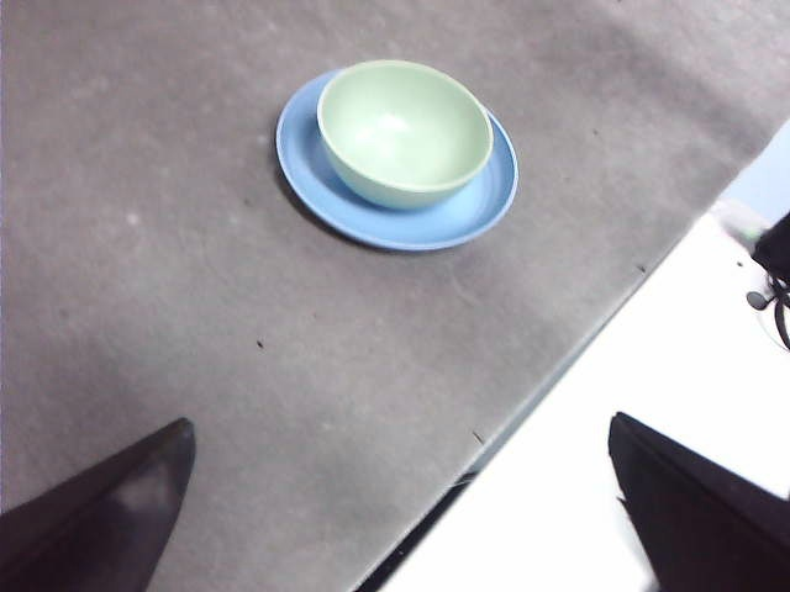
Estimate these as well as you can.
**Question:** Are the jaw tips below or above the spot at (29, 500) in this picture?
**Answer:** Above.

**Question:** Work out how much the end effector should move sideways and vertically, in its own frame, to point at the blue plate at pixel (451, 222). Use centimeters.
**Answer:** 3.7 to the right, 3.2 down

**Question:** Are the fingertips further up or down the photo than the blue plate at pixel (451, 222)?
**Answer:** Down.

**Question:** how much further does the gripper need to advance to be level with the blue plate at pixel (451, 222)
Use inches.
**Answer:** 13.5

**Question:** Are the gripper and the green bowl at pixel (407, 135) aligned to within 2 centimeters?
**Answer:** No.

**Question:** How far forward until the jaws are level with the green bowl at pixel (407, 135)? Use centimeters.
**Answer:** 41.0

